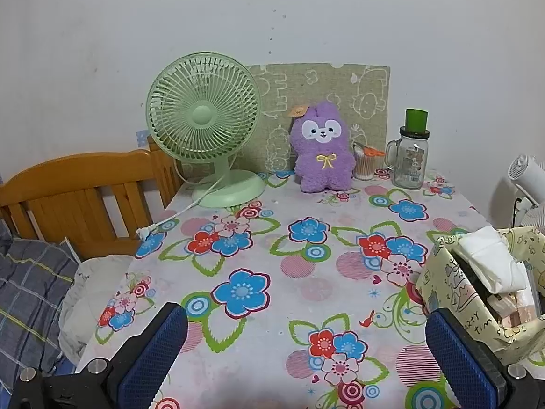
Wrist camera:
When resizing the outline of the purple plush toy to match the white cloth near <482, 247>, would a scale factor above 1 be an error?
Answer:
yes
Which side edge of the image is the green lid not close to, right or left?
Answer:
left
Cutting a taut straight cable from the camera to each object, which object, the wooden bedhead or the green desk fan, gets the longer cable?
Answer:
the wooden bedhead
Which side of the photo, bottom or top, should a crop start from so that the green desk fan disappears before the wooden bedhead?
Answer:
top
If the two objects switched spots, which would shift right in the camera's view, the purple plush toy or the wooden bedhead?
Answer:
the wooden bedhead
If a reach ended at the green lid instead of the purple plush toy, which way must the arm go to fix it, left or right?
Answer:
left
